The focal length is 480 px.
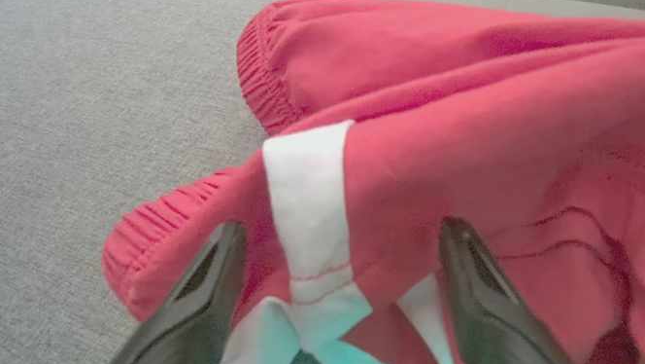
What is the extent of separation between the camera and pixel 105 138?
217 millimetres

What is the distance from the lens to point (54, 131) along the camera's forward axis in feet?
0.738

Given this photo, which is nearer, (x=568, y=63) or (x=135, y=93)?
(x=568, y=63)

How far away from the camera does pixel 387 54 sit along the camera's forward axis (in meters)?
0.140

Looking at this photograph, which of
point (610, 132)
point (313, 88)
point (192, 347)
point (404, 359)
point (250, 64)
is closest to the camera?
point (192, 347)

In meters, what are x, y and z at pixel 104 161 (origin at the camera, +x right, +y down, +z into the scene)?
(-0.093, -0.009, 0.207)

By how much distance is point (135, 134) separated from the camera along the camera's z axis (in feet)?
0.714

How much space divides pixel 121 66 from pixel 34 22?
10.4cm

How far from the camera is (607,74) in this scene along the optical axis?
95mm

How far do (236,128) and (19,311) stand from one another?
107 mm

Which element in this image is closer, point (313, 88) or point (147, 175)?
point (313, 88)

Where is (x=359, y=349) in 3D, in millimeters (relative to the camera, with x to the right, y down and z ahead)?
(10, 45, 126)

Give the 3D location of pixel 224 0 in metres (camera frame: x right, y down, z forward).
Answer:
(-0.065, -0.122, 0.326)

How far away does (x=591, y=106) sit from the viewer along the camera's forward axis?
0.310 feet

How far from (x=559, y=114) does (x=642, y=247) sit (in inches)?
1.30

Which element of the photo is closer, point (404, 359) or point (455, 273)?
point (455, 273)

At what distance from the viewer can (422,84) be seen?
0.367ft

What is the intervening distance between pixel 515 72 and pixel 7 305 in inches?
6.85

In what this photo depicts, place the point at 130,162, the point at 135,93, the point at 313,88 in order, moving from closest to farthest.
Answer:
the point at 313,88 < the point at 130,162 < the point at 135,93

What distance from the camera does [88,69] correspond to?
262mm

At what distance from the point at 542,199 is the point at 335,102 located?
0.065 metres

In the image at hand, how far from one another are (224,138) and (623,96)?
6.10 inches

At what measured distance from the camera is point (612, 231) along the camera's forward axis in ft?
0.341
